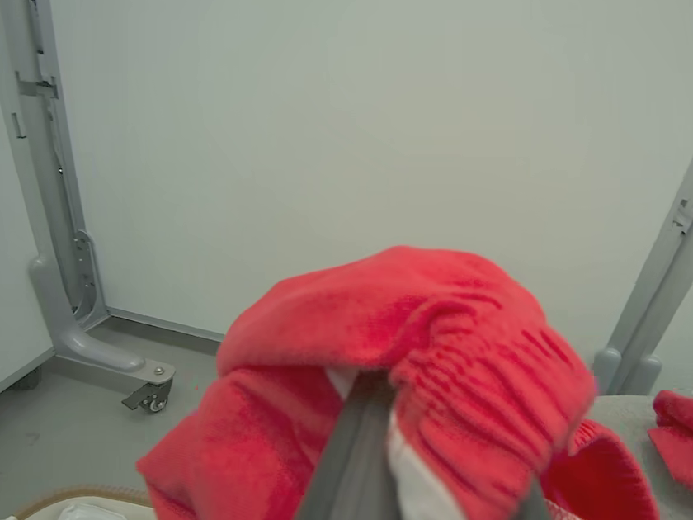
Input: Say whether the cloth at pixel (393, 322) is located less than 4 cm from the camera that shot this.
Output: No.
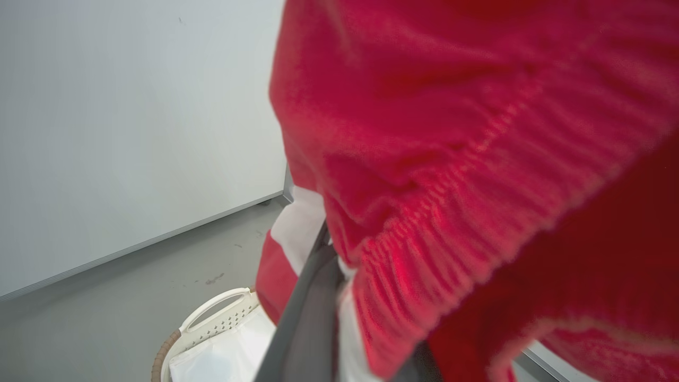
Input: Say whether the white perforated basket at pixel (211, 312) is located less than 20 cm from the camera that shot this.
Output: No.
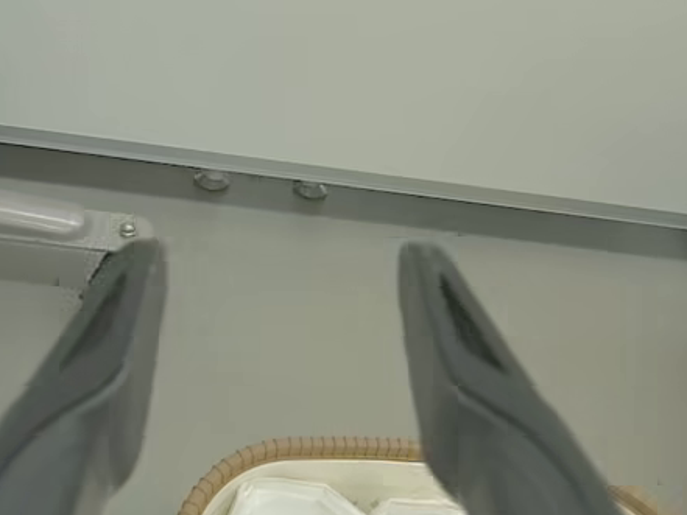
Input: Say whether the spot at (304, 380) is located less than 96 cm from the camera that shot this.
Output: Yes.
